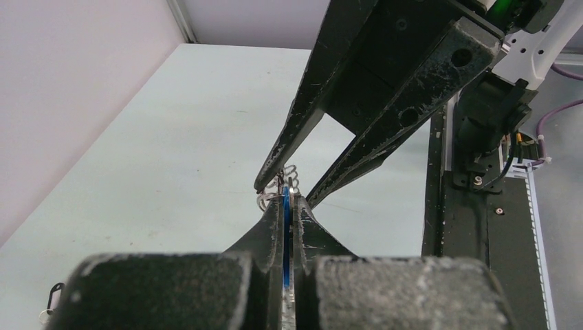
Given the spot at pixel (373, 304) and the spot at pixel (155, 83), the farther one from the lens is the spot at pixel (155, 83).
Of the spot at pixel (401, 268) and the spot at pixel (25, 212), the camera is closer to the spot at pixel (401, 268).
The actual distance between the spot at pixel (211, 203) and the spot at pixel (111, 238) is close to 0.182 m.
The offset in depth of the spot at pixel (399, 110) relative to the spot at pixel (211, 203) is -0.387 m.
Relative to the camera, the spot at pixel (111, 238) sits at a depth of 0.511 m.
